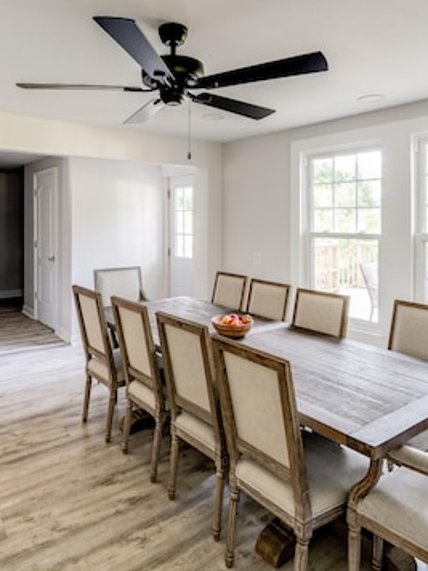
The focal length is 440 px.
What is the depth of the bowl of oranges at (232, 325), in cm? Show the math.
Endpoints: (211, 324), (253, 324)
Real size ~ 25.0 cm
Size in pixels = 253 - 211 = 42 px
Distance = focal length * real size / size in pixels = 440 * 25.0 / 42 = 261.9 cm
